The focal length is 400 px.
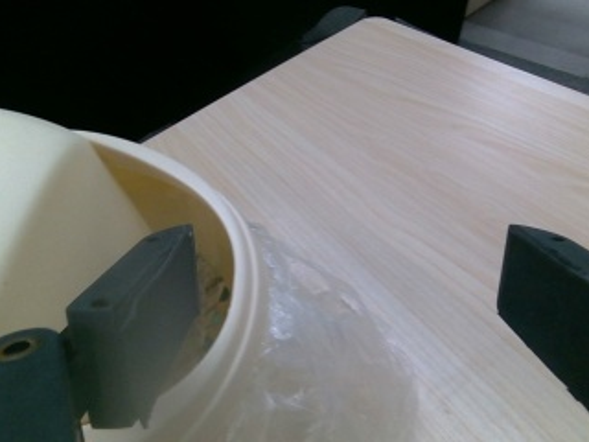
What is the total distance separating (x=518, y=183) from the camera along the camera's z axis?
12.61 inches

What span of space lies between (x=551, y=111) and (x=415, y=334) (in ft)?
0.858

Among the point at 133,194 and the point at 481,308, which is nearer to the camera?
the point at 133,194

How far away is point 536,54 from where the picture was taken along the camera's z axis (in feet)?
4.740

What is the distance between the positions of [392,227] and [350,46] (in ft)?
0.928

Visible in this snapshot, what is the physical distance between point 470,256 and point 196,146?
0.289 meters

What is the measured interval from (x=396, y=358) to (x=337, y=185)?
0.524 ft

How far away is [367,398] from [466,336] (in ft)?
0.251

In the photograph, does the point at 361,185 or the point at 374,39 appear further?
the point at 374,39

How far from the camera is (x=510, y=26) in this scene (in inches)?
62.27

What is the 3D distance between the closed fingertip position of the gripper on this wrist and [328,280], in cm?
18.8

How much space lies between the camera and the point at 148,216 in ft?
0.596

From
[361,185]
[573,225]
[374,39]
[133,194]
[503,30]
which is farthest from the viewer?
[503,30]

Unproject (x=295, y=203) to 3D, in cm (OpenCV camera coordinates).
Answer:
(0.1, -1.5, 35.2)

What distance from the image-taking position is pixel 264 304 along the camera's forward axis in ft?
0.483

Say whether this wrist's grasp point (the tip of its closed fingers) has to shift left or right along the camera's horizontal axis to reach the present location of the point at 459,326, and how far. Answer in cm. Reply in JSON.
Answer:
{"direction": "right", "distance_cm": 9.5}

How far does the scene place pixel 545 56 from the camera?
1430mm

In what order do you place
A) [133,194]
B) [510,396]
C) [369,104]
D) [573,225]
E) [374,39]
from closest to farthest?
[133,194] < [510,396] < [573,225] < [369,104] < [374,39]

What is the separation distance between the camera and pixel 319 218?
33.7cm

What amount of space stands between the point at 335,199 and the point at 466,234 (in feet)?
0.360

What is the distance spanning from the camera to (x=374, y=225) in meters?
0.322

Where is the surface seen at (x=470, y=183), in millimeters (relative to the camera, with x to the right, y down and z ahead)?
(148, -32, 329)

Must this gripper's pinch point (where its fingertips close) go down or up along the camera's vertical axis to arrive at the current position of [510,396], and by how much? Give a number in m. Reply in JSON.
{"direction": "down", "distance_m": 0.097}

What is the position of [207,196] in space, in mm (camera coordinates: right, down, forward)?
(-36, -10, 166)

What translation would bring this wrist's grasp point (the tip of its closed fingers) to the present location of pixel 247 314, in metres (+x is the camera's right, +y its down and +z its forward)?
(-0.030, 0.025, 0.026)

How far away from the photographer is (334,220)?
333mm
